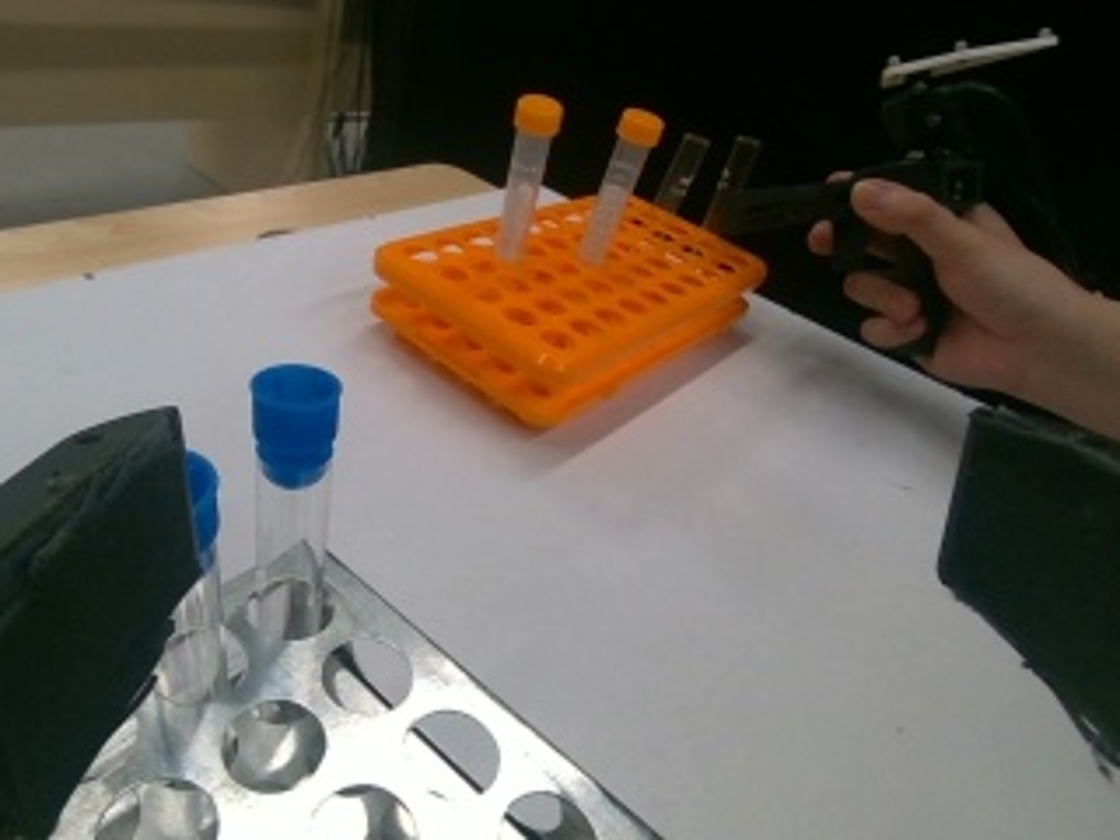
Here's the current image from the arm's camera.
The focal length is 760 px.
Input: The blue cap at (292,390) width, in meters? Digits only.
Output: 0.015
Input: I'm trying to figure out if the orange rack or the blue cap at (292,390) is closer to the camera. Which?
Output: blue cap
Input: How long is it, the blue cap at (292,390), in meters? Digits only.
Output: 0.023
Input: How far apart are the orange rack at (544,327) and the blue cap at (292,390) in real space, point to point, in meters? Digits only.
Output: 0.224
